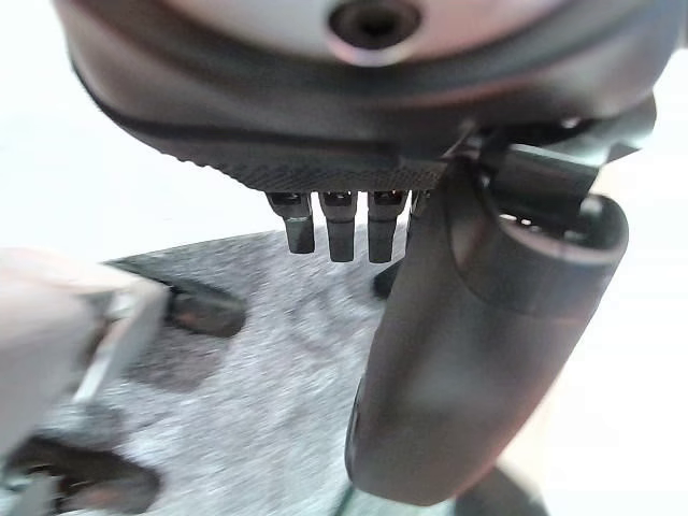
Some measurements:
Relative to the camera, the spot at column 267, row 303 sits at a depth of 21.8in.
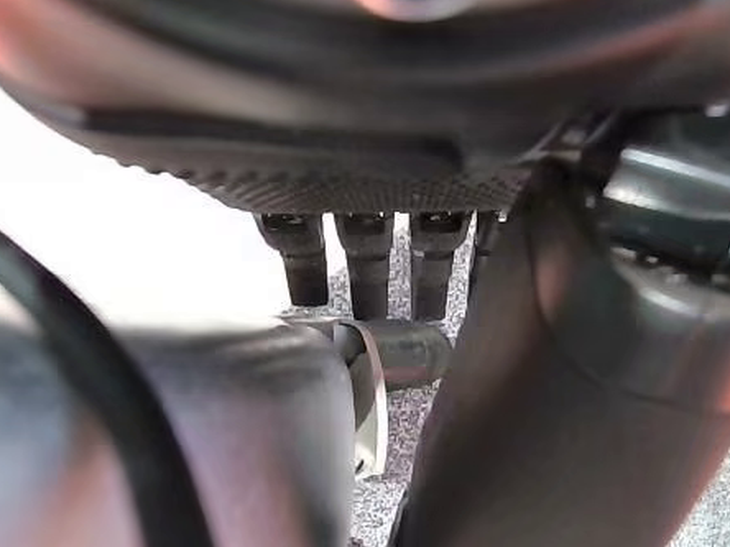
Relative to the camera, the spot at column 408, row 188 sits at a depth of 3.0in.
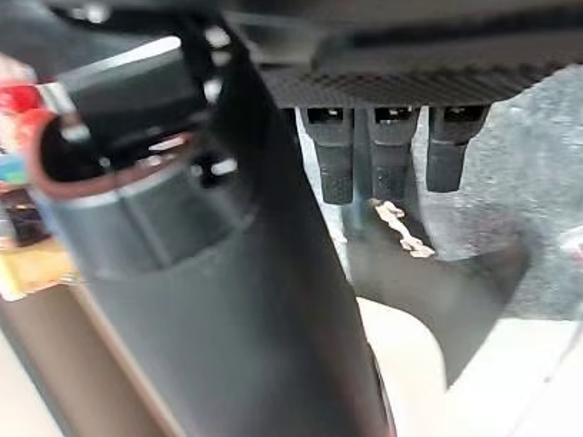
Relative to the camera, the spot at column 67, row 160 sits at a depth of 2.6in.
